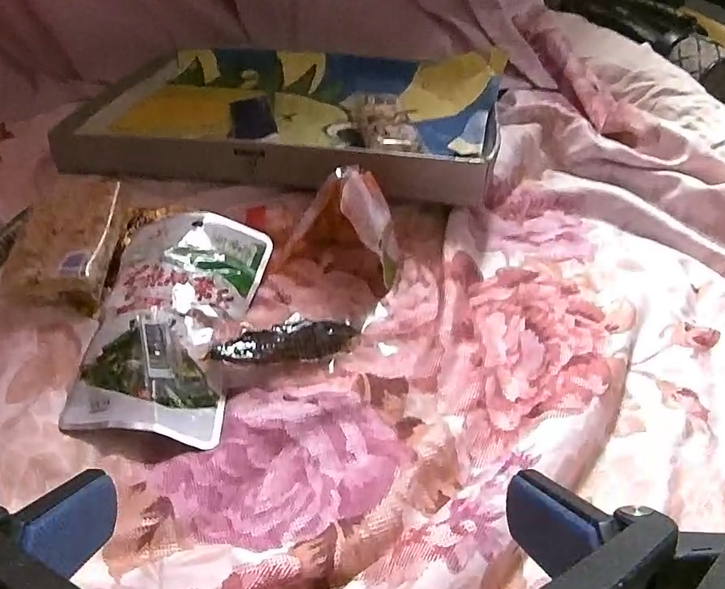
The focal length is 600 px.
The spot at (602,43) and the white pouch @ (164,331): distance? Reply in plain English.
Looks like 57.2 centimeters.
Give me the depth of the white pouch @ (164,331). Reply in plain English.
The white pouch @ (164,331) sits about 30.5 centimeters away.
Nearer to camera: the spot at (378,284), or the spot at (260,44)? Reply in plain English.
The spot at (378,284) is the nearer one.
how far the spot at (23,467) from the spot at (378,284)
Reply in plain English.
approx 23.7 centimeters
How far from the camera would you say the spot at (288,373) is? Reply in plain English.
The depth is 32.0 centimeters.
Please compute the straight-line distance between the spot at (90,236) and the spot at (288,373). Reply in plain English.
My estimate is 15.8 centimeters.
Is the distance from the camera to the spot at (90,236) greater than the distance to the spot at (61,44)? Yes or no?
no
